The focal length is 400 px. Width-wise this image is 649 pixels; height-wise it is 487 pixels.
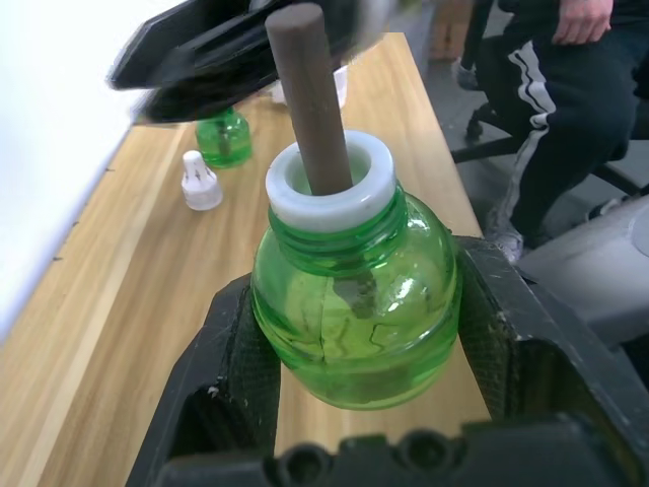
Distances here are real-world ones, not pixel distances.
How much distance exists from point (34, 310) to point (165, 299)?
0.255 feet

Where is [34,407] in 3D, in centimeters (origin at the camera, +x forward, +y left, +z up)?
(20.6, 15.2, -8.7)

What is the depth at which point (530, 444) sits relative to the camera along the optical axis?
0.177 feet

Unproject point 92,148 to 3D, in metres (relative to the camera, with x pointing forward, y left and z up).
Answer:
(0.374, 0.220, 0.089)

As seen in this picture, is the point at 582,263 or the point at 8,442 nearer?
the point at 8,442

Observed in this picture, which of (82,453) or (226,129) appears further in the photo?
(226,129)

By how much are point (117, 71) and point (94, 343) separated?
17.1 centimetres

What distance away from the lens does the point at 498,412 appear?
7.0cm

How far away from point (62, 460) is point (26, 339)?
3.07 inches

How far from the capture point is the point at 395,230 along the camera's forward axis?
0.236 ft

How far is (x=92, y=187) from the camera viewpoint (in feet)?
1.105

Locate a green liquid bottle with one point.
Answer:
(355, 316)

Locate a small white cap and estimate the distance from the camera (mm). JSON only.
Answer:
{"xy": [200, 183], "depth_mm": 304}

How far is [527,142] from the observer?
2.830 feet

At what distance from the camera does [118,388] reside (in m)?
0.216

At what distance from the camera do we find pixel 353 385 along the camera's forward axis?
0.260 ft

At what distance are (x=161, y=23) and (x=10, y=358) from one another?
0.677 feet

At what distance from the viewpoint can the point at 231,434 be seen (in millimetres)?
66

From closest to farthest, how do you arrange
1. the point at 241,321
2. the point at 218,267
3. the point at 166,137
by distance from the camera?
1. the point at 241,321
2. the point at 218,267
3. the point at 166,137
